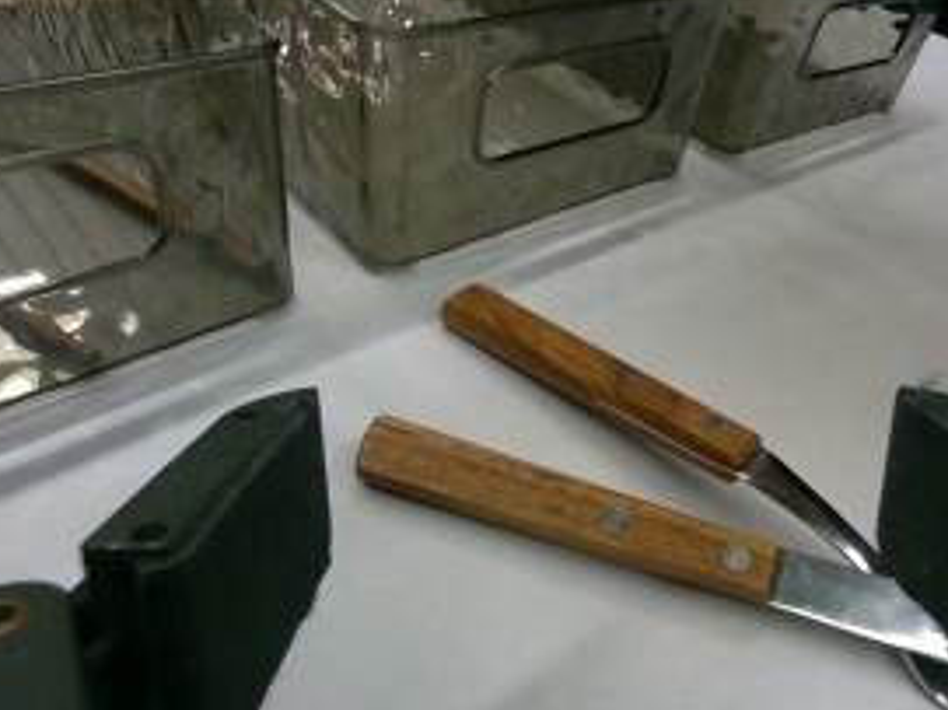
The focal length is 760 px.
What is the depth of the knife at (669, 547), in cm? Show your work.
Real span ≈ 1.4 cm
Endpoints: (661, 576), (680, 516)
Span in the image = √((680 - 661)² + (576 - 516)²) = 63 px
Depth = focal length × real span / span in the image = 760 × 1.4 / 63 = 16.9 cm
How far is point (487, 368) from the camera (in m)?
0.217
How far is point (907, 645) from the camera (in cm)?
16.1
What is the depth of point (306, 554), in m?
0.087
